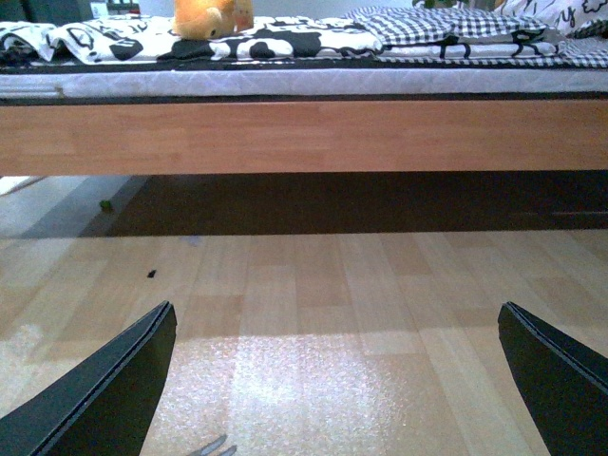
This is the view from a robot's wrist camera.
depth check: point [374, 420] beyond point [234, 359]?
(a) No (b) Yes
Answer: (a)
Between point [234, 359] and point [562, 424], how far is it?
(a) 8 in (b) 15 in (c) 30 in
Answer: (c)
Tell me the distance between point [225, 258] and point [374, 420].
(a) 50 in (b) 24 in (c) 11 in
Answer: (b)
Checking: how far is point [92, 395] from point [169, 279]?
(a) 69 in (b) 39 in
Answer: (b)
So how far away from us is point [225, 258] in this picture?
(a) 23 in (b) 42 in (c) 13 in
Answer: (b)
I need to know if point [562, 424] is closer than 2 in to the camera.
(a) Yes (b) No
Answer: (b)
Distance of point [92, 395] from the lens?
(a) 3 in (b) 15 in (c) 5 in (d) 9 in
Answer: (a)
